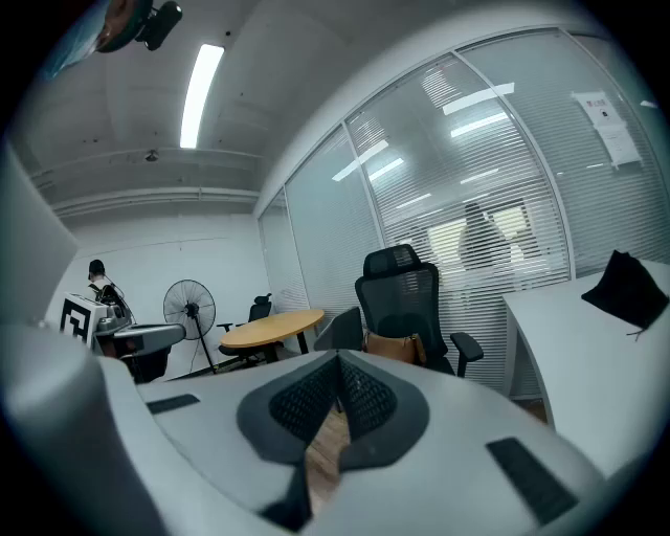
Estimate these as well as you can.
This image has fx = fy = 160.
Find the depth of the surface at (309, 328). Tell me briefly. Estimated at 1.17 meters.
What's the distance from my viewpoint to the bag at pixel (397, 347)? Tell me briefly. Somewhere near 0.77 meters.
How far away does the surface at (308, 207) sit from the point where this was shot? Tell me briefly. About 1.64 meters from the camera.
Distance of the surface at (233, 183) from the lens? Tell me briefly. I'd estimate 2.41 meters.
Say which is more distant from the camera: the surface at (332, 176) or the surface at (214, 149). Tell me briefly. The farther one is the surface at (214, 149).
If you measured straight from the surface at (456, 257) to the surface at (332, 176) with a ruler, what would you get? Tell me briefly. About 1.22 meters, straight-line.
